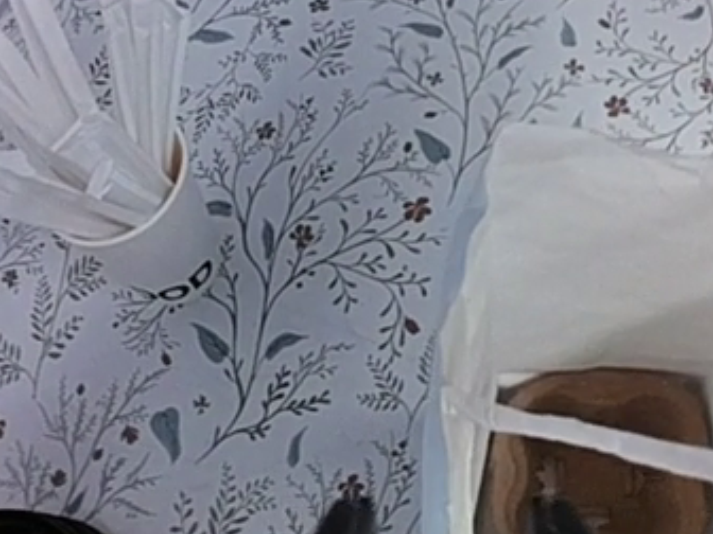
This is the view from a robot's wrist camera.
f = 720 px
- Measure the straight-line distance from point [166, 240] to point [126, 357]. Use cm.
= 10.8
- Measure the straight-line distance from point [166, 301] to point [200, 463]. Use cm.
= 10.7
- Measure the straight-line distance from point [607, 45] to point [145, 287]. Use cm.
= 37.0
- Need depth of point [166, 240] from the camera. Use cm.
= 37.7
